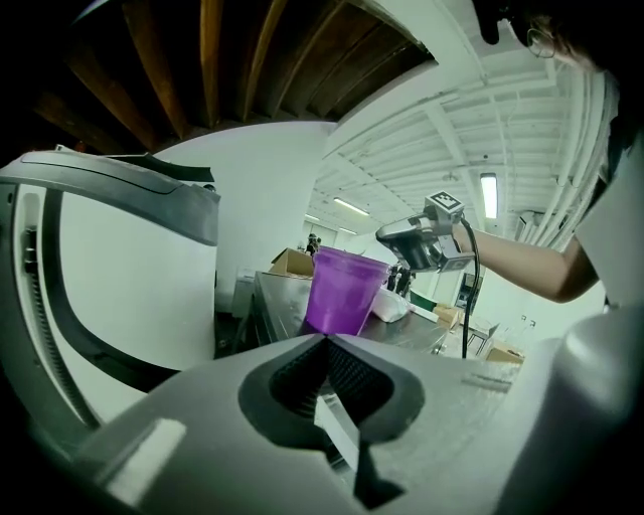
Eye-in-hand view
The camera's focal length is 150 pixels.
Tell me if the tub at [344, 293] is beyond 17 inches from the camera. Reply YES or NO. NO.
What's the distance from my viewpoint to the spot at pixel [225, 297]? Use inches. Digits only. 55.0
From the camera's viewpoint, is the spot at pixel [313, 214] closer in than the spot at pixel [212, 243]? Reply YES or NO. NO.
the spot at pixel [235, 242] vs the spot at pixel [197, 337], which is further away spot at pixel [235, 242]
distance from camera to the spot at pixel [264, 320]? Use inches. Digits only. 12.6
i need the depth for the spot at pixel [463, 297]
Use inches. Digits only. 156.0
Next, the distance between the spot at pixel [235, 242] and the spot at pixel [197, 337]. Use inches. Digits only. 50.2
